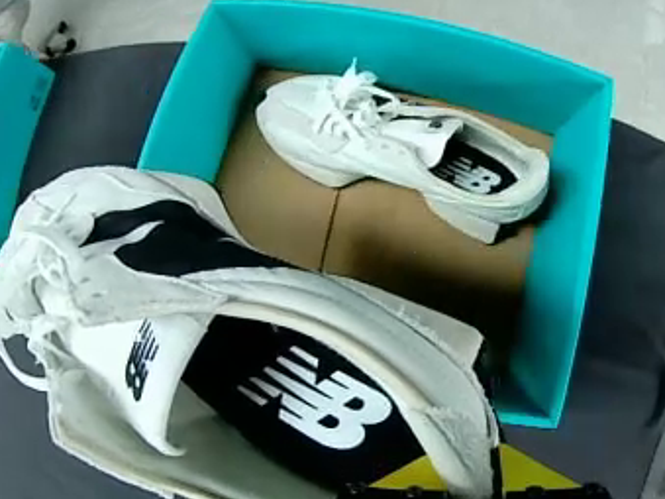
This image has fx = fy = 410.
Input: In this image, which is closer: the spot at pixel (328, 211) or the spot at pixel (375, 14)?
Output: spot at pixel (375, 14)
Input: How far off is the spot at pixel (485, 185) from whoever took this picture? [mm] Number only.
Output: 361
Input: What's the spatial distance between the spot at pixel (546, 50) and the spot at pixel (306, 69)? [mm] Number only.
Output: 1166
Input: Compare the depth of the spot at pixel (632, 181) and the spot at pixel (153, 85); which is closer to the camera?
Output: spot at pixel (632, 181)
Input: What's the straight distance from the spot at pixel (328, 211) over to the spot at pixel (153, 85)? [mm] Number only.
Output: 313
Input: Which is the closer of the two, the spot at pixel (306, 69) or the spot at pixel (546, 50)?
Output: spot at pixel (306, 69)
